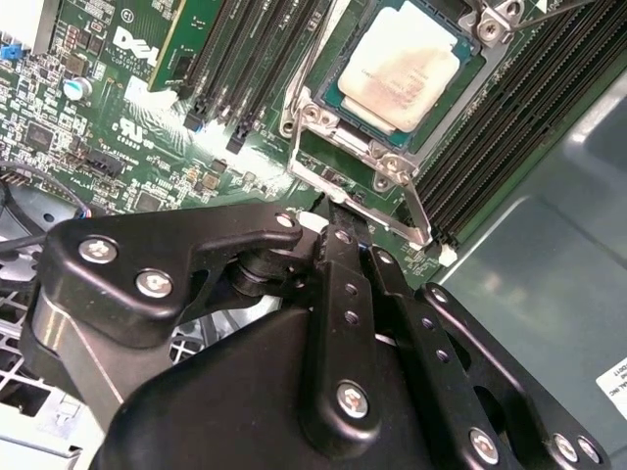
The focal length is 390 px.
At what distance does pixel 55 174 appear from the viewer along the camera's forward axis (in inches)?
7.78

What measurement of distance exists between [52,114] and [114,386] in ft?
0.566

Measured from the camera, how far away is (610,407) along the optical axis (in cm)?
12.4

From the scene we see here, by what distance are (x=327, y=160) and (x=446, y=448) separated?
15.2 cm

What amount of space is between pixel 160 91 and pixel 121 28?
0.129 feet

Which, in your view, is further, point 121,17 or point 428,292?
point 121,17

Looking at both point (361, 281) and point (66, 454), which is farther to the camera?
point (66, 454)

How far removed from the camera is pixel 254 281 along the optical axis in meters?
0.111

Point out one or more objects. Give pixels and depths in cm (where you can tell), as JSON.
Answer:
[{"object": "cpu cover", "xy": [386, 157], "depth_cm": 18.9}, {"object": "thin silvery lever rod", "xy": [419, 217]}]

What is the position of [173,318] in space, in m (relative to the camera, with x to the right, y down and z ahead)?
(-0.024, 0.015, 0.068)

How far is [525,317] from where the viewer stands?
16.8 centimetres

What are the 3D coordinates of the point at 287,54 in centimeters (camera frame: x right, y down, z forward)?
(-1.1, -7.9, 17.0)

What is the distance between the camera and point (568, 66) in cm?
17.5

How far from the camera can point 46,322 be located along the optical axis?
0.069 metres

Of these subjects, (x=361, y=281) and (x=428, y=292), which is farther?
(x=428, y=292)

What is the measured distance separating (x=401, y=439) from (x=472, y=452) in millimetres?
12

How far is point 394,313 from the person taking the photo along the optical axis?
0.324 feet

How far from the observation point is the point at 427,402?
73 millimetres
